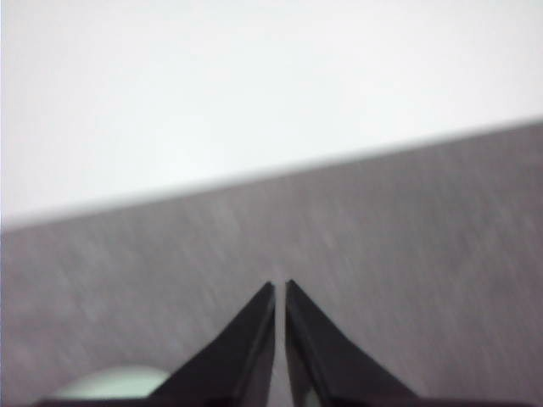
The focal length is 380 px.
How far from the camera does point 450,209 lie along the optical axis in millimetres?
526

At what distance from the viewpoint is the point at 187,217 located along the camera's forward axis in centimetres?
74.9

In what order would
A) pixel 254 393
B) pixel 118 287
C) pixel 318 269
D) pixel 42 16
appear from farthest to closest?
pixel 42 16
pixel 118 287
pixel 318 269
pixel 254 393

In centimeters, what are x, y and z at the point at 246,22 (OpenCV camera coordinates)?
(-5.3, -30.1, 64.2)

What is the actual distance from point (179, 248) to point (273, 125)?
11.19 inches

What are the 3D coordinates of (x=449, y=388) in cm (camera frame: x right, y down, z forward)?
(13.1, 14.4, 29.6)

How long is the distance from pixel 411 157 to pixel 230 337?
0.694 m

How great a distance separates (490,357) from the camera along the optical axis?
1.017 ft

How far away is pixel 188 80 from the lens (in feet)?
2.246

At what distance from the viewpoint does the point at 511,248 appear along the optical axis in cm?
42.2

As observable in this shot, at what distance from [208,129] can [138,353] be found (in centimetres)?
43.1

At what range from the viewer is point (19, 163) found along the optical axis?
740mm

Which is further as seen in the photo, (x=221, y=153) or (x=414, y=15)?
(x=221, y=153)

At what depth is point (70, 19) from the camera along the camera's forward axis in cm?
62.2

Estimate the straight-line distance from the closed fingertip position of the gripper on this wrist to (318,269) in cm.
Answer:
36.2

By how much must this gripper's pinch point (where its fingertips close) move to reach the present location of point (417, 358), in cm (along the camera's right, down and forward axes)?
(11.7, 10.3, 20.4)

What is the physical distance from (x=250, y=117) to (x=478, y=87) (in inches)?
15.79

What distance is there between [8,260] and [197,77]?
1.576 ft

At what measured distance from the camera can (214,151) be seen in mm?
747

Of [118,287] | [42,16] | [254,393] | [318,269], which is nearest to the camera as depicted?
[254,393]

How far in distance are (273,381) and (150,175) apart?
527 mm

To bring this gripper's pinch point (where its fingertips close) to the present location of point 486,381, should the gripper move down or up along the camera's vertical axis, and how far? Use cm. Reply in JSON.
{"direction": "down", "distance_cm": 10.7}

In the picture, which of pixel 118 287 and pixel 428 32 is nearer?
pixel 118 287

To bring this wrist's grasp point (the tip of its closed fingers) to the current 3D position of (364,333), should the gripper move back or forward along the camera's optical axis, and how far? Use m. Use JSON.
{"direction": "forward", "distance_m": 0.243}

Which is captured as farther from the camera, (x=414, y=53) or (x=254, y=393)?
(x=414, y=53)

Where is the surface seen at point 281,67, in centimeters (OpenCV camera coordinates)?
(0.5, -23.8, 67.5)

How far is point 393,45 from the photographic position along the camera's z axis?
64.4 cm
